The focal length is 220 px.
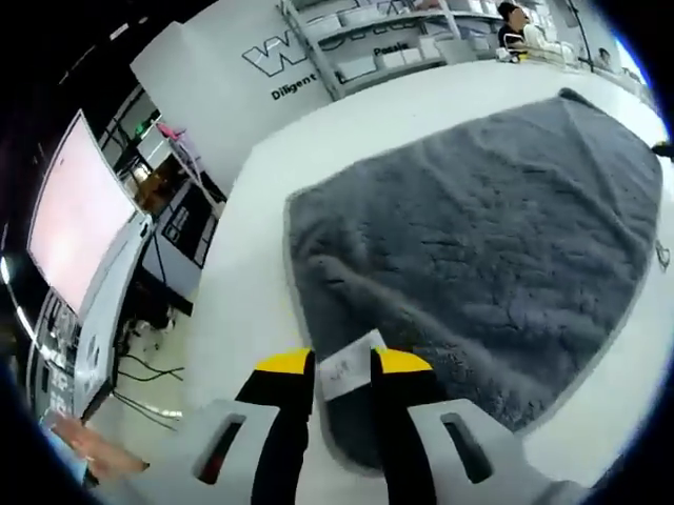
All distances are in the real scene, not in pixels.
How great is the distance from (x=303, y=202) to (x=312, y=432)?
0.264 meters

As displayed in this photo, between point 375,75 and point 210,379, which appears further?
point 375,75

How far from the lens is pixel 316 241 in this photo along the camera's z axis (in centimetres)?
22.9

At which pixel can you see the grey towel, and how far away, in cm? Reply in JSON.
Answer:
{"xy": [484, 231], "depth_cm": 14.9}

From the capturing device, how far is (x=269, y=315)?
201 millimetres

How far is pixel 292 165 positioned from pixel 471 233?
390mm

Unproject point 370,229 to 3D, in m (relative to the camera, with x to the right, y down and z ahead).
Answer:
(0.027, -0.022, 0.205)

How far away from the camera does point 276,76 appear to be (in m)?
1.796

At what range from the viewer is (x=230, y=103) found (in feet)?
5.883

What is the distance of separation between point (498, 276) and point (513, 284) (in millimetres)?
13

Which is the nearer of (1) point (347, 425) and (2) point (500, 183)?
(1) point (347, 425)

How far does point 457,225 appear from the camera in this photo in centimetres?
16.4

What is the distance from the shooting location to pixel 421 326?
131 mm

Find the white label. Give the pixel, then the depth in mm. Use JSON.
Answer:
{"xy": [351, 370], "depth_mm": 135}

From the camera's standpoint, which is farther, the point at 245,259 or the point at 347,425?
the point at 245,259

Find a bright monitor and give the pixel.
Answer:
(74, 210)

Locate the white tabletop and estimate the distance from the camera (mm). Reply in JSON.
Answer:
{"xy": [263, 200], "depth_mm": 383}

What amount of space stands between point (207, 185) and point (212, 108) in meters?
0.903

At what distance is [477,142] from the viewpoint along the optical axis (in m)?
0.224

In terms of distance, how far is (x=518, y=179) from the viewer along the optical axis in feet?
0.531

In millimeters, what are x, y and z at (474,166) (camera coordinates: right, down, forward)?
(146, -95, 200)
